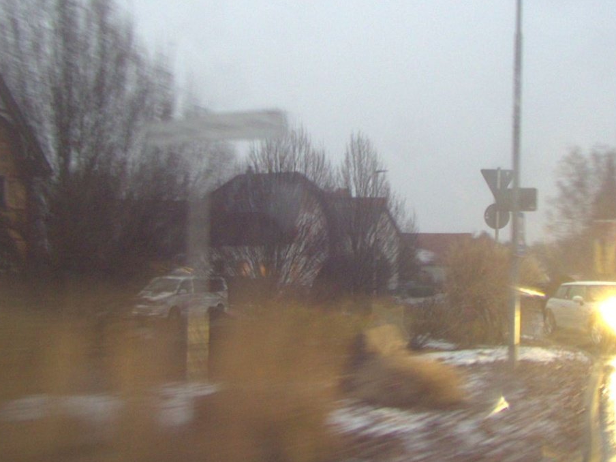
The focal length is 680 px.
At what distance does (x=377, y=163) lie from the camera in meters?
26.5

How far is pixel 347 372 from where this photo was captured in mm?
7545

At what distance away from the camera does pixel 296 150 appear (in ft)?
74.2

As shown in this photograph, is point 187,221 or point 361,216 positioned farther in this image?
point 361,216

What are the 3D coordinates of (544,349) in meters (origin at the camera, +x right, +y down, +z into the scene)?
(4.18, 2.01, 11.82)

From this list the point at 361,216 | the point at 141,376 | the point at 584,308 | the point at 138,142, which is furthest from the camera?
the point at 361,216

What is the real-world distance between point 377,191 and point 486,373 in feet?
57.1

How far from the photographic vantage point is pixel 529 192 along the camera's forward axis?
9.83m

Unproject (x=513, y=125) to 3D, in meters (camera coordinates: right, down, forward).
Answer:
(2.98, -1.46, 9.84)

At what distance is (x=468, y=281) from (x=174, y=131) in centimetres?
868

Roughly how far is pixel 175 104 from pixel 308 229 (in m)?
15.0

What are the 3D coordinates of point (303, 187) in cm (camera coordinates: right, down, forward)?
(-12, -136, 2222)

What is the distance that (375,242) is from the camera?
27.2m

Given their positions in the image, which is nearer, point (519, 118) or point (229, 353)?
point (229, 353)

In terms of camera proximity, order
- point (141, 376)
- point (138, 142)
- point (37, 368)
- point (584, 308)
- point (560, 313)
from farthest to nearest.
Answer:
point (560, 313), point (584, 308), point (141, 376), point (138, 142), point (37, 368)

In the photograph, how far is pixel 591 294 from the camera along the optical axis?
15012mm

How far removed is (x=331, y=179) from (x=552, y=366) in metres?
13.9

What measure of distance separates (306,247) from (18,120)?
12.9m

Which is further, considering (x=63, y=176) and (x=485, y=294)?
(x=485, y=294)

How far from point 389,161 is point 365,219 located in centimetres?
243

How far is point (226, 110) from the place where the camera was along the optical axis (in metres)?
6.25

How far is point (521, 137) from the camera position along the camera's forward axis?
9823 millimetres

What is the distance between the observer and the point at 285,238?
23.1 meters
